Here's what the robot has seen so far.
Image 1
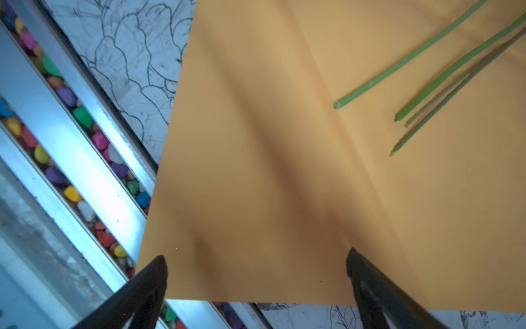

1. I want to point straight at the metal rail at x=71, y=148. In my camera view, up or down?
Up.
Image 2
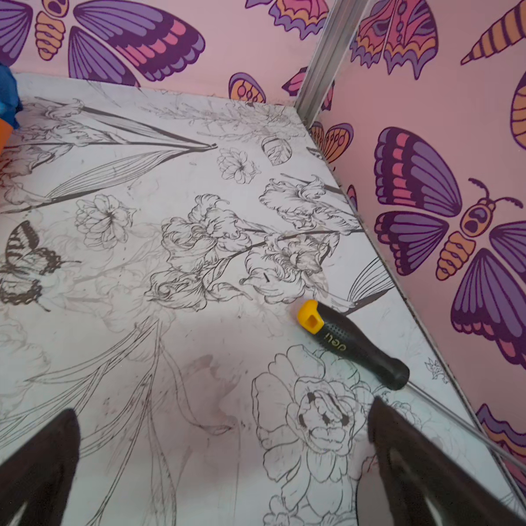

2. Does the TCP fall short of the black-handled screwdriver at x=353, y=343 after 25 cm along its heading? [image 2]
No.
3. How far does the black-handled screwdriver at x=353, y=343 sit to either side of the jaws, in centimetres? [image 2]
Right: 10.4 cm.
